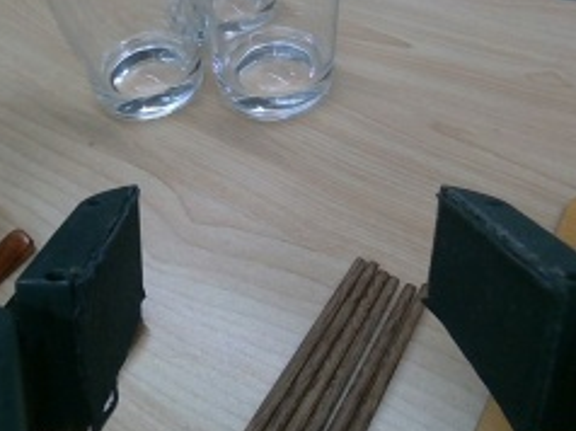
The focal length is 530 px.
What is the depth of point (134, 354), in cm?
20.8
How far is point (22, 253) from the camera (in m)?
0.241
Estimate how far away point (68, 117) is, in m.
0.302
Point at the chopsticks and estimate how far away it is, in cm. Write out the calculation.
Location: (330, 376)
Opposite edges: (290, 362), (371, 415)
Size in the image = √((371 − 290)² + (415 − 362)²) = 97 px
True size ≈ 3.3 cm
Distance from the camera = focal length × true size / size in the image = 530 × 3.3 / 97 = 18.0 cm
